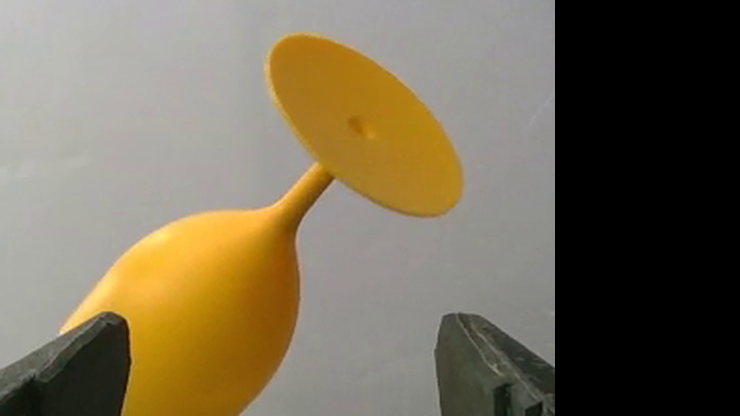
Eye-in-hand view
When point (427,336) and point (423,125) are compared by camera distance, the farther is point (427,336).
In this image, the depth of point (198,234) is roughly 27.1 centimetres.
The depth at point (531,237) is 68.2 centimetres.
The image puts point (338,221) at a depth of 68.1 centimetres.
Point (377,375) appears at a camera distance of 68.1 centimetres.
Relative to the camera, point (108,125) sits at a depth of 67.9 centimetres.
